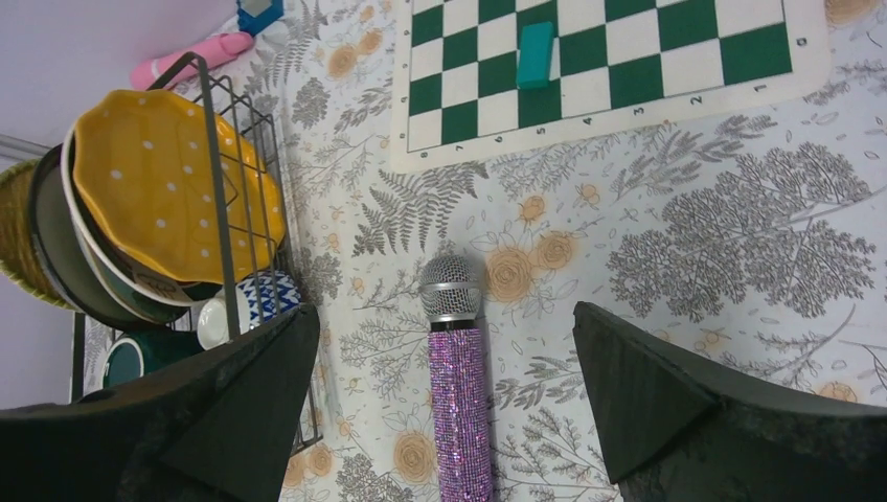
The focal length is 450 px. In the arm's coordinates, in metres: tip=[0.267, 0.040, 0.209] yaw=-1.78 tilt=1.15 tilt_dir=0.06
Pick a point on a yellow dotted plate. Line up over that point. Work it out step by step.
Yellow dotted plate: pixel (142, 178)
Spot straight below the gripper: (591, 331)
Error right in the image ~ -0.339 m
Error up in the image ~ 0.133 m
Image right, in the arm's axes = (cos(yaw), sin(yaw)) = (cos(-1.78), sin(-1.78)) = (-0.208, -0.978)
Image up, in the arm's axes = (-sin(yaw), cos(yaw)) = (0.978, -0.208)
Move = error right * image right + error up * image up = -0.339 * (-0.208, -0.978) + 0.133 * (0.978, -0.208) = (0.201, 0.304) m
Target = tip + move = (0.267, 0.040) + (0.201, 0.304) = (0.468, 0.344) m
Distance to move = sqrt(0.201**2 + 0.304**2) = 0.364 m
Lined up before moving (within 0.02 m)? 0.364 >= 0.02, so no
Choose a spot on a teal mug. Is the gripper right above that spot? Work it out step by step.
Teal mug: pixel (145, 350)
Spot straight below the gripper: (591, 331)
Error right in the image ~ -0.372 m
Error up in the image ~ -0.015 m
Image right, in the arm's axes = (cos(yaw), sin(yaw)) = (cos(-1.78), sin(-1.78)) = (-0.208, -0.978)
Image up, in the arm's axes = (-sin(yaw), cos(yaw)) = (0.978, -0.208)
Move = error right * image right + error up * image up = -0.372 * (-0.208, -0.978) + (-0.015) * (0.978, -0.208) = (0.063, 0.367) m
Target = tip + move = (0.267, 0.040) + (0.063, 0.367) = (0.330, 0.407) m
Distance to move = sqrt(0.063**2 + 0.367**2) = 0.372 m
Lined up (within 0.02 m)? 0.372 >= 0.02, so no
